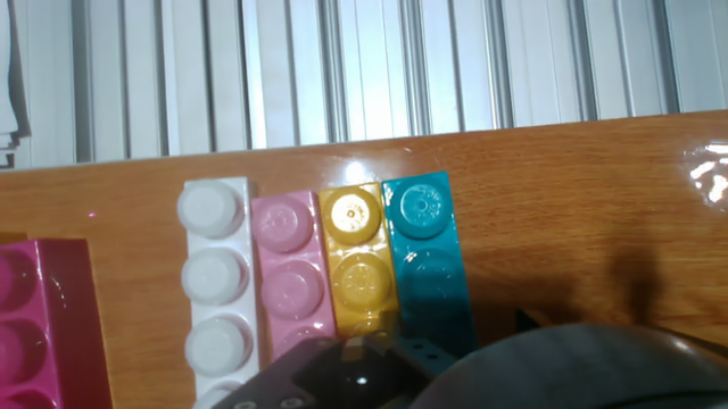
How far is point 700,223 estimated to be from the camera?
0.888ft

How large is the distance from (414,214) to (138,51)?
0.600 ft

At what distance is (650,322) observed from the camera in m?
0.27

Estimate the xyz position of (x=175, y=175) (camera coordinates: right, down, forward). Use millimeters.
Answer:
(-104, -17, 275)

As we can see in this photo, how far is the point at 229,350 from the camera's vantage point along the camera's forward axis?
0.23 meters

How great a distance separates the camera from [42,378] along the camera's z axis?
22.8 centimetres

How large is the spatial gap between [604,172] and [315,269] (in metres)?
0.16

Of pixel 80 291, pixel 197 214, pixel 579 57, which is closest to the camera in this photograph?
pixel 197 214

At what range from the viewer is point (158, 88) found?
28.2 centimetres

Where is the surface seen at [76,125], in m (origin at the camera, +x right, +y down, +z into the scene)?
(-0.159, -0.044, 0.279)

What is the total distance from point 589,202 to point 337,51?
15.8 centimetres

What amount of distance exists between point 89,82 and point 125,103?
0.92 inches

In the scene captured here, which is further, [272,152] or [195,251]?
[272,152]

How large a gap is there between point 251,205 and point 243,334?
6.2cm

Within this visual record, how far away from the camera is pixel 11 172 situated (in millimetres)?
276

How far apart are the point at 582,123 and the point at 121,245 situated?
0.25m

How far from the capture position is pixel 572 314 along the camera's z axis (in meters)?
0.27

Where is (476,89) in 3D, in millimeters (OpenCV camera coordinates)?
(57, -64, 279)

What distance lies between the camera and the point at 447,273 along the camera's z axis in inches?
8.45

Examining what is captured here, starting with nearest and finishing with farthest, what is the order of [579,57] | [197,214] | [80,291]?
[197,214] < [80,291] < [579,57]

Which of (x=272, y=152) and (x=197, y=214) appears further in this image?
(x=272, y=152)

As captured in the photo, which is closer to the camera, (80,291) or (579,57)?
(80,291)

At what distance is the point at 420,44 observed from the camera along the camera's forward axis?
11.07 inches
